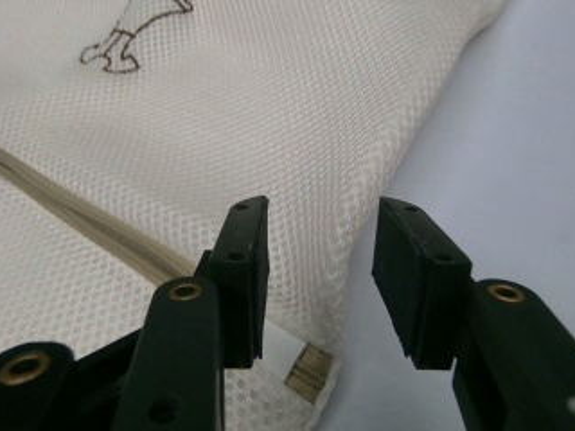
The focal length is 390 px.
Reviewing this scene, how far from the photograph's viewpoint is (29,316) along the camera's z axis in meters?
0.141

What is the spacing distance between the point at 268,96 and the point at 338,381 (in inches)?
5.55

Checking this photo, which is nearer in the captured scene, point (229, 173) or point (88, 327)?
point (88, 327)

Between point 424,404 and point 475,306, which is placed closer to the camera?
point 475,306

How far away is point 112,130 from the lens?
0.202 m

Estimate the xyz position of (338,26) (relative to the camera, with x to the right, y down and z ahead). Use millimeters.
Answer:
(27, -99, 204)

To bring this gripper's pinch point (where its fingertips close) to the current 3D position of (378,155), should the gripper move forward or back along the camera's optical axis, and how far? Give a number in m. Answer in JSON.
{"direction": "forward", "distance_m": 0.039}

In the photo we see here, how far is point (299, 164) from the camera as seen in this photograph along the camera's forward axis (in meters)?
0.177

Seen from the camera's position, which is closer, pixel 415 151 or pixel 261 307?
pixel 261 307

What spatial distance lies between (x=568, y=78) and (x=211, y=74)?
0.629 feet

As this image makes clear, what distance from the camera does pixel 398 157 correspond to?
0.519ft

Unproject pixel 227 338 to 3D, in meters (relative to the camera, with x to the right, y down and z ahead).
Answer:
(-0.012, 0.025, 0.078)

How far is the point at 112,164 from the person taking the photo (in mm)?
187

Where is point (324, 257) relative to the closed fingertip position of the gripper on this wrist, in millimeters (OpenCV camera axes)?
(4, 8, 25)

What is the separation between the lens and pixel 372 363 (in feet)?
0.455

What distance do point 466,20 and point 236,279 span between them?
0.187 meters

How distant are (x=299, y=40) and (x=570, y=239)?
0.161 m

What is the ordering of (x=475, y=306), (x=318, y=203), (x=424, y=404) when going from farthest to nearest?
1. (x=318, y=203)
2. (x=424, y=404)
3. (x=475, y=306)

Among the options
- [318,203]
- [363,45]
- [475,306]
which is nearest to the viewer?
[475,306]

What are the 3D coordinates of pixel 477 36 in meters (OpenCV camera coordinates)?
(0.110, -0.104, 0.225)

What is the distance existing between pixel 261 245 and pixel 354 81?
0.415ft

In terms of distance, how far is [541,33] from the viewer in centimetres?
22.3

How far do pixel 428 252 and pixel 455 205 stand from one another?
10.6 cm

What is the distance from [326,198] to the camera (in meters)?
0.158

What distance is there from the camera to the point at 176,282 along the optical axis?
74 mm

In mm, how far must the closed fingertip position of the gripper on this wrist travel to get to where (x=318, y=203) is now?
49

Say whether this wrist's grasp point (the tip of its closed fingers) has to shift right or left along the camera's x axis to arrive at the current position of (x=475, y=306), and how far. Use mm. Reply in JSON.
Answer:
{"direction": "right", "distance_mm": 23}
